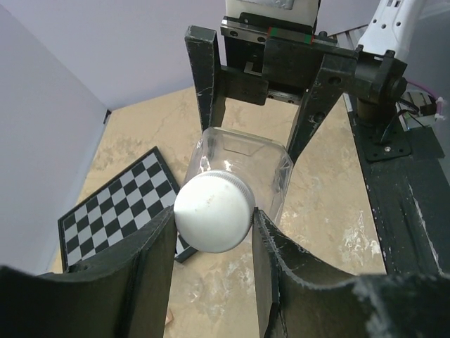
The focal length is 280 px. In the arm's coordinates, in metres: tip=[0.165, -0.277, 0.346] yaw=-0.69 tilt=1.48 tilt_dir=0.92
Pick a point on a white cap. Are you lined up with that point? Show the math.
White cap: pixel (214, 204)
Where the gripper would land if lowered straight down: (214, 216)
Offset right in the image ≈ 0.007 m
Offset up in the image ≈ -0.001 m
Image right, in the arm's axes = (cos(yaw), sin(yaw)) = (cos(-0.69), sin(-0.69)) = (0.771, -0.637)
Image up, in the arm's axes = (-sin(yaw), cos(yaw)) = (0.637, 0.771)
Move = offset right * image right + offset up * image up = 0.007 * (0.771, -0.637) + (-0.001) * (0.637, 0.771) = (0.005, -0.005) m
Goal = tip + move = (0.165, -0.277) + (0.005, -0.005) = (0.170, -0.282) m
Distance to move = sqrt(0.005^2 + (-0.005)^2) = 0.007 m
Lined up (within 0.02 m)? 0.007 < 0.02, so yes
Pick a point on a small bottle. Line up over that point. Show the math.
Small bottle: pixel (214, 221)
Where the gripper would land if lowered straight down: (214, 216)
Offset right in the image ≈ 0.006 m
Offset up in the image ≈ -0.008 m
Image right, in the arm's axes = (cos(yaw), sin(yaw)) = (cos(-0.69), sin(-0.69)) = (0.771, -0.637)
Image up, in the arm's axes = (-sin(yaw), cos(yaw)) = (0.637, 0.771)
Move = offset right * image right + offset up * image up = 0.006 * (0.771, -0.637) + (-0.008) * (0.637, 0.771) = (0.000, -0.010) m
Goal = tip + move = (0.165, -0.277) + (0.000, -0.010) = (0.165, -0.287) m
Distance to move = sqrt(0.000^2 + (-0.010)^2) = 0.010 m
Already lined up (within 0.02 m)? 0.010 < 0.02, so yes
